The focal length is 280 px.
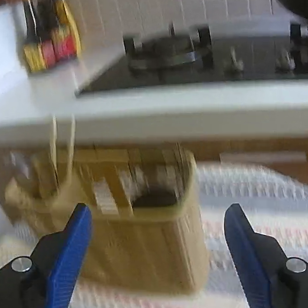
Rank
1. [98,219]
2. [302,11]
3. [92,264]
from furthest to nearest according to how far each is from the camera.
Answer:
[302,11] > [92,264] > [98,219]

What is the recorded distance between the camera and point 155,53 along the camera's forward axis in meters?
0.64

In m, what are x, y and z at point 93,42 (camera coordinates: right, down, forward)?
(-0.235, -0.428, 0.995)

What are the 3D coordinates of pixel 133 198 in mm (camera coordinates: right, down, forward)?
(-22, 48, 294)

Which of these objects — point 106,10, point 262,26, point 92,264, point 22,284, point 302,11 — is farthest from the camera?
point 106,10

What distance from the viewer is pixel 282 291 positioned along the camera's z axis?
6.7cm

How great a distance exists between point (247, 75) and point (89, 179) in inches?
13.34

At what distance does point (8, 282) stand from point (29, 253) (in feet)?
1.20

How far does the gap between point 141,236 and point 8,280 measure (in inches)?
6.32

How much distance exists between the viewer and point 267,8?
0.78 m

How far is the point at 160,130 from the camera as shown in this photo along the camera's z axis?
435mm

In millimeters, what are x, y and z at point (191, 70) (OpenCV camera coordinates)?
(75, -168, 541)

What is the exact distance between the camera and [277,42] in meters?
0.64

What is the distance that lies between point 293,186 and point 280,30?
65.1cm

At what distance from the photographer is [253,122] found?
1.273 feet

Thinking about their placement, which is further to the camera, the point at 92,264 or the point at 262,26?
the point at 262,26

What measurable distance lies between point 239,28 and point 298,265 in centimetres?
90.7

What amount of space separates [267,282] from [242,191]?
334 mm

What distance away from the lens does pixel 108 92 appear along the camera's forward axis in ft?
1.72

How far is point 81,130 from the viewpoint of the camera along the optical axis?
472 millimetres

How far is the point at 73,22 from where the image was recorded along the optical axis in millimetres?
923

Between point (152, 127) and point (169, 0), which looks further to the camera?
point (169, 0)
